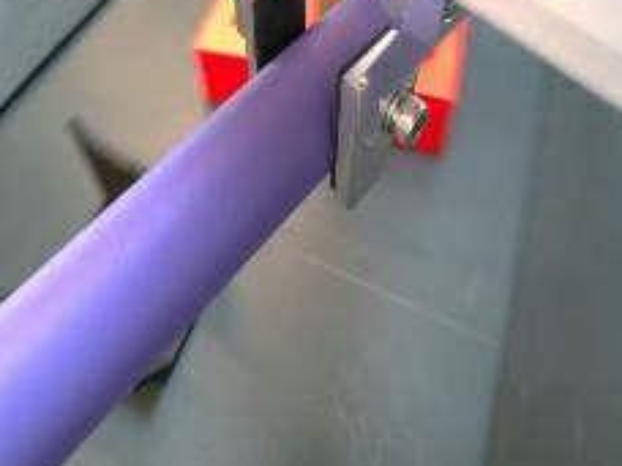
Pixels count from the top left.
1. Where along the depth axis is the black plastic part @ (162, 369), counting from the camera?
29.3 cm
